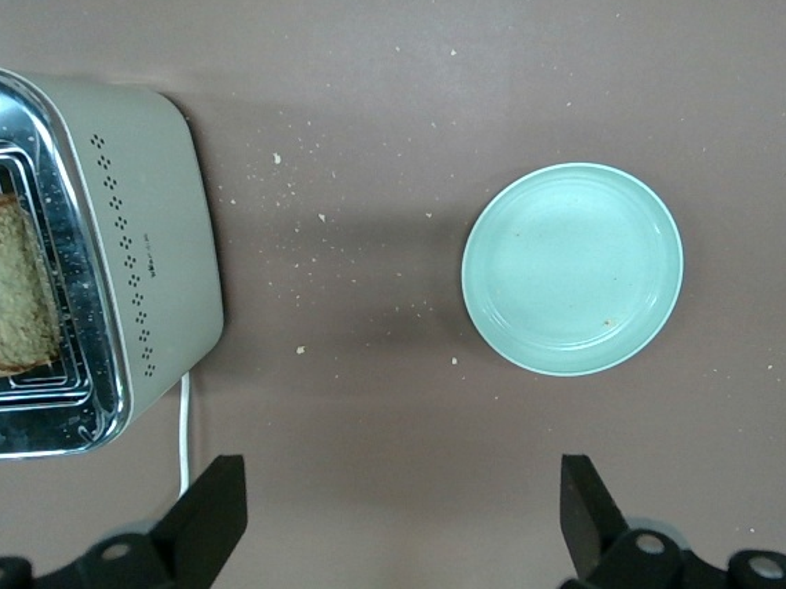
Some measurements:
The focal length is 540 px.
**Would the toaster be left of centre in a horizontally flipped copy of this image?
Options: no | yes**
no

**Is the left half of the image free of the toaster?
Options: yes | no**
no

